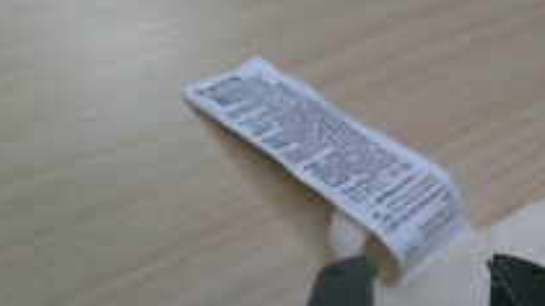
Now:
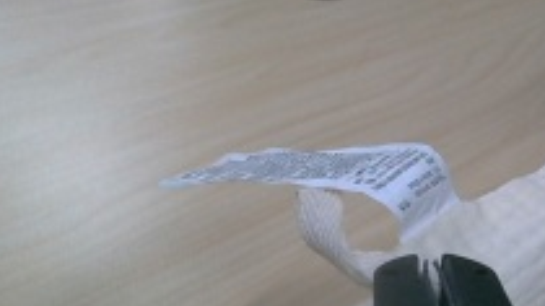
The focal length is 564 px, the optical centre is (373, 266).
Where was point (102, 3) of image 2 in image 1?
out of view
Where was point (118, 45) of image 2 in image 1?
out of view
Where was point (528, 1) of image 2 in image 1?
out of view
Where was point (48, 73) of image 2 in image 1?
out of view
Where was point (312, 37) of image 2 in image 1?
out of view
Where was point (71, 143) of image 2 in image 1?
out of view
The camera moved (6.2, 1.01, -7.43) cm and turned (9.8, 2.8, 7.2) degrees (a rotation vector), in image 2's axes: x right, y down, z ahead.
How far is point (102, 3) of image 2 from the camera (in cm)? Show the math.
Match in image 1: out of view, so can't triangulate
Depth by eye ≈ 37.5 cm
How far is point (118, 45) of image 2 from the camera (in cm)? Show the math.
Match in image 1: out of view, so can't triangulate
Depth by eye ≈ 34.1 cm
